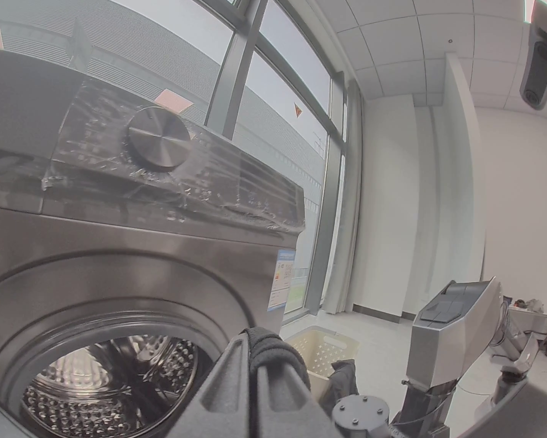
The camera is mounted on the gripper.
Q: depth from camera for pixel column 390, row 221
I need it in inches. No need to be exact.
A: That's 82in.
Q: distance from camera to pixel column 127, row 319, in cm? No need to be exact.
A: It's roughly 14cm from the lens.
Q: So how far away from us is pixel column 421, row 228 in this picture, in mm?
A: It's 1969mm away.
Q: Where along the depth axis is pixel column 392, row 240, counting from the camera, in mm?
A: About 2043mm.
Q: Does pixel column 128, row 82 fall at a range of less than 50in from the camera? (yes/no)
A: Yes
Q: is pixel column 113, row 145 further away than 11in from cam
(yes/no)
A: No
